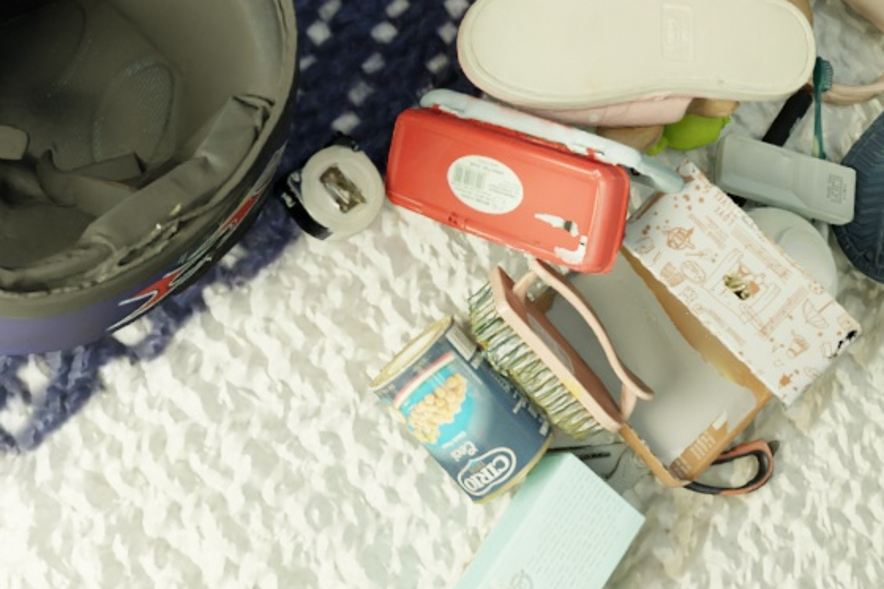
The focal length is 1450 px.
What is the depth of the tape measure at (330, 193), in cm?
101.6
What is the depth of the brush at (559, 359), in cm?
100.0
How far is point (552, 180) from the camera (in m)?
0.969
